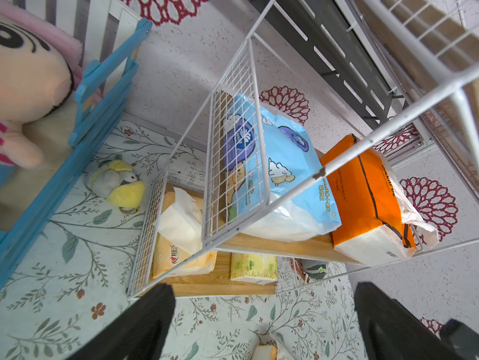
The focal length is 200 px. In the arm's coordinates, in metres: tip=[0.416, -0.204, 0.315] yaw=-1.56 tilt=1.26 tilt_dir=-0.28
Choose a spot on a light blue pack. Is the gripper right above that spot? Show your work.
Light blue pack: at (306, 217)
Spot straight below the gripper: (118, 332)
Offset right in the picture ≈ 0.055 m
Offset up in the picture ≈ 0.062 m
Picture right, in the arm's axes = (cos(yaw), sin(yaw)) = (cos(-1.56), sin(-1.56)) = (0.011, -1.000)
Picture up, in the arm's axes = (-sin(yaw), cos(yaw)) = (1.000, 0.011)
Move = offset right × picture right + offset up × picture up = 0.055 × (0.011, -1.000) + 0.062 × (1.000, 0.011) = (0.063, -0.054) m
New position = tip + move = (0.416, -0.204) + (0.063, -0.054) = (0.479, -0.258) m
Length of the move = √(0.063² + (-0.054)²) = 0.083 m
Lined up (within 0.02 m)? 0.083 ≥ 0.02, so no
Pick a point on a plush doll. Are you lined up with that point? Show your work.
Plush doll: at (114, 182)
Spot straight below the gripper: (118, 332)
Offset right in the picture ≈ -0.085 m
Offset up in the picture ≈ 0.168 m
Picture right, in the arm's axes = (cos(yaw), sin(yaw)) = (cos(-1.56), sin(-1.56)) = (0.011, -1.000)
Picture up, in the arm's axes = (-sin(yaw), cos(yaw)) = (1.000, 0.011)
Move = offset right × picture right + offset up × picture up = -0.085 × (0.011, -1.000) + 0.168 × (1.000, 0.011) = (0.167, 0.087) m
New position = tip + move = (0.416, -0.204) + (0.167, 0.087) = (0.583, -0.117) m
Length of the move = √(0.167² + 0.087²) = 0.188 m
Lined up (within 0.02 m)? 0.188 ≥ 0.02, so no
